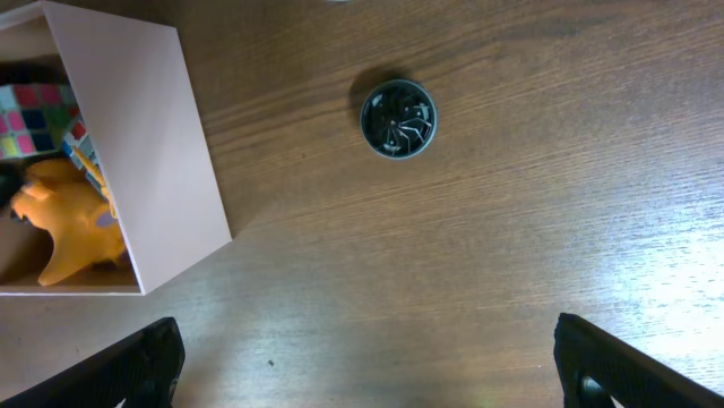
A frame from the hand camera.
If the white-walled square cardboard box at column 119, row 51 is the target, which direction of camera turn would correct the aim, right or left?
left
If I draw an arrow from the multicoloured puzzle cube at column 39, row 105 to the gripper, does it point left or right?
right
